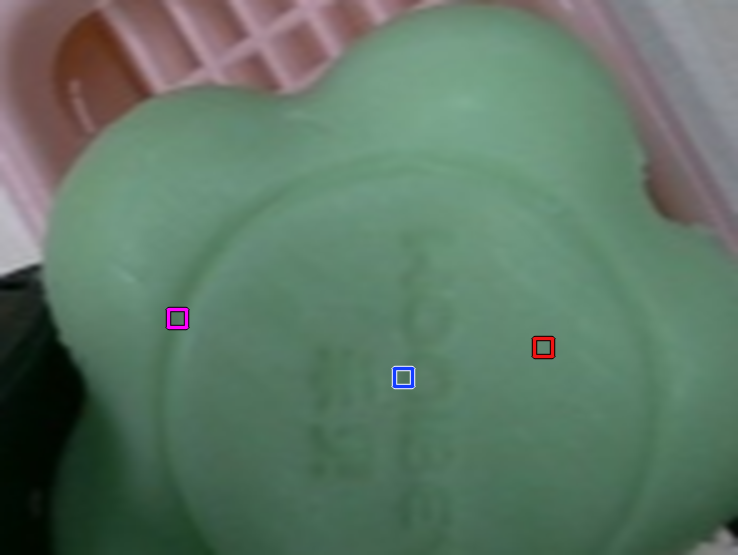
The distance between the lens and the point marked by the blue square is 6.9 cm.
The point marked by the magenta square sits 6.9 cm from the camera.
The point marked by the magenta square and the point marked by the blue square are 1.8 cm apart.
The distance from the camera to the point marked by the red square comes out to 7.0 cm.
